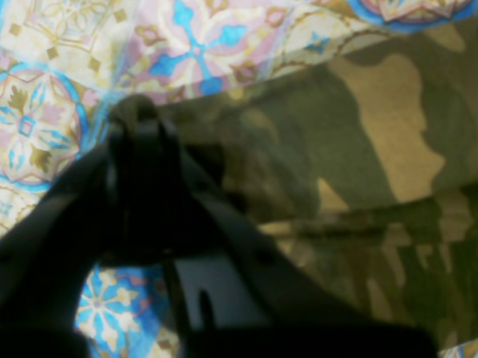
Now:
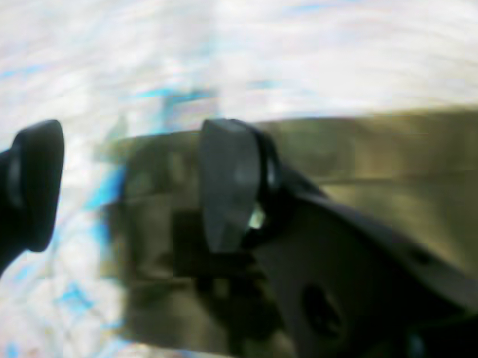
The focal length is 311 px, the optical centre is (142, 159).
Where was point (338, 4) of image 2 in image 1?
[206, 54]
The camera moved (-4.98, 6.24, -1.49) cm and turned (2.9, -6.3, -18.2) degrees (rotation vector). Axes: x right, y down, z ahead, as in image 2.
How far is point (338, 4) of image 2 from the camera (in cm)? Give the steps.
Match in image 1: (206, 54)
Lens distortion: small
Corrected for the turn = (206, 54) rotated by (-2.9, 6.3, 18.2) degrees = (269, 99)
Parallax in y = 99 - 4 = 95 px
Pixels from centre = 99 - 159 = -60 px
Depth = (focal length * move down - pixels from centre * move ahead) / parallax = (311 * 6.24 - (-60) * (-1.49)) / 95 = (1940.64 - 89.4) / 95 = 1851.24 / 95 = 19.5 cm
